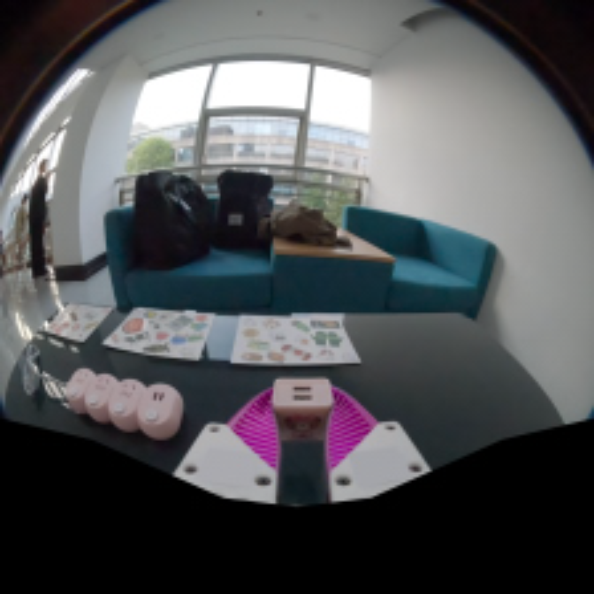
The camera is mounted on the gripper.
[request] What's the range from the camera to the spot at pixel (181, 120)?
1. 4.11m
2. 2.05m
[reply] 2
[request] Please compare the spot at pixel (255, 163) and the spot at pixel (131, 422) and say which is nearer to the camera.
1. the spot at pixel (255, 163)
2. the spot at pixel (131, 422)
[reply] 2
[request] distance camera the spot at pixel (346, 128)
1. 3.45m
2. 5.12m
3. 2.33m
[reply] 3
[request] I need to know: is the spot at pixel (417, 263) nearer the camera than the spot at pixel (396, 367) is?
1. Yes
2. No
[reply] 2
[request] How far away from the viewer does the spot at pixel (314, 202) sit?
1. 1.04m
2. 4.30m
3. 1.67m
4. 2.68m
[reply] 4
